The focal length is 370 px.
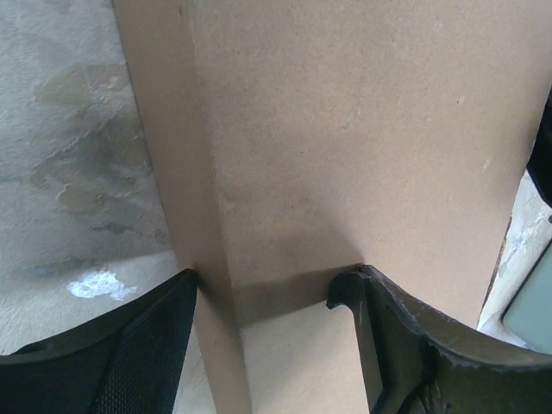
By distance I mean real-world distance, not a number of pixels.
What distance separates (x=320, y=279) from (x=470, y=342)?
2.40 inches

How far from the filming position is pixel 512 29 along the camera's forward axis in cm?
13.7

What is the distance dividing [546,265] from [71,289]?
59.8cm

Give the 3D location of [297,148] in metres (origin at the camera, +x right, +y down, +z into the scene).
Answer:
(0.006, -0.016, 0.102)

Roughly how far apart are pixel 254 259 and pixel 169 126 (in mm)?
46

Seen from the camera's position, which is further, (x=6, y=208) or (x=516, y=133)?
(x=516, y=133)

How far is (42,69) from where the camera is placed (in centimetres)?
11.4

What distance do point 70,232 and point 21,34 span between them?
6.4 cm

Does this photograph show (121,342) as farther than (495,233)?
No

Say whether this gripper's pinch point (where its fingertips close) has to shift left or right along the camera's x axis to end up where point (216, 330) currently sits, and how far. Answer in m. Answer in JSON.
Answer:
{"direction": "left", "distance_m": 0.025}

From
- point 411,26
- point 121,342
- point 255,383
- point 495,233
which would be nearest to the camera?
point 121,342

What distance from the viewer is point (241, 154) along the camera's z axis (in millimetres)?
94

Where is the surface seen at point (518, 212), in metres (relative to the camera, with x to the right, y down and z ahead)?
(0.273, 0.006, 0.396)

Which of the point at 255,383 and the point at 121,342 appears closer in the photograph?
the point at 121,342

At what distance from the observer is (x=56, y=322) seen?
14.7cm

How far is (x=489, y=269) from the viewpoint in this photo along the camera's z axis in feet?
0.740

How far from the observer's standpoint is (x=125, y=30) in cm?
11.4

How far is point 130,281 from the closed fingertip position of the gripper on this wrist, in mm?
63

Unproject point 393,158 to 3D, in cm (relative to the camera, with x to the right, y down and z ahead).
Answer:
(4.1, -1.7, 12.7)

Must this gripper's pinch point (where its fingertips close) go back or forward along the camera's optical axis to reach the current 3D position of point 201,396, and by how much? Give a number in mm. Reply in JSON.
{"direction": "forward", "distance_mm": 64}

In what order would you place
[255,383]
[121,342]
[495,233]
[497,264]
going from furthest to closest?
[497,264] > [495,233] > [255,383] > [121,342]

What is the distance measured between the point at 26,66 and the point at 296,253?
0.317ft

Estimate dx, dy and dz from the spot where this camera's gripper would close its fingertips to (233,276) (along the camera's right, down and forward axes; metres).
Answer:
(-0.014, -0.005, -0.040)

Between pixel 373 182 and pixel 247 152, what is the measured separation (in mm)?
52

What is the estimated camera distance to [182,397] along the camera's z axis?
204 mm

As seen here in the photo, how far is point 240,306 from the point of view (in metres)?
0.115

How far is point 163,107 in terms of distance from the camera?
10.7 cm
